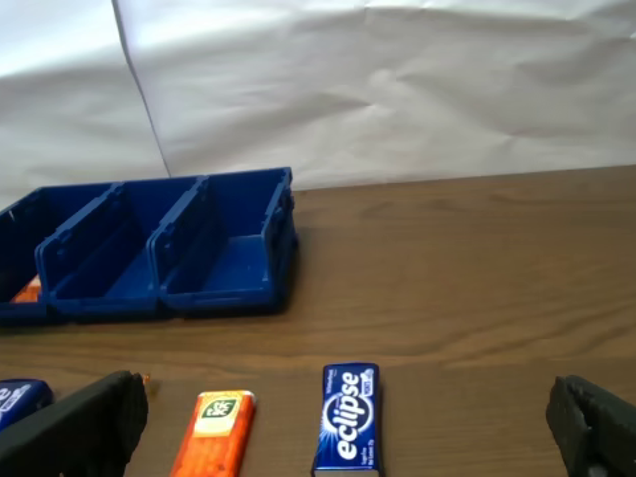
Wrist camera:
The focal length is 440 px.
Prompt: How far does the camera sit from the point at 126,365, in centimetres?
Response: 37 centimetres.

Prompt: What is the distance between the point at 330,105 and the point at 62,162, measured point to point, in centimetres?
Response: 39 centimetres.

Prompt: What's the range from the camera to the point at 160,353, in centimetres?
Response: 37 centimetres.

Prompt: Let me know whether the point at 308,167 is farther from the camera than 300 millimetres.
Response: Yep.

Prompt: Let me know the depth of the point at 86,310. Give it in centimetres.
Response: 40 centimetres.

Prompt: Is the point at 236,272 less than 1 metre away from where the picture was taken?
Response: Yep.

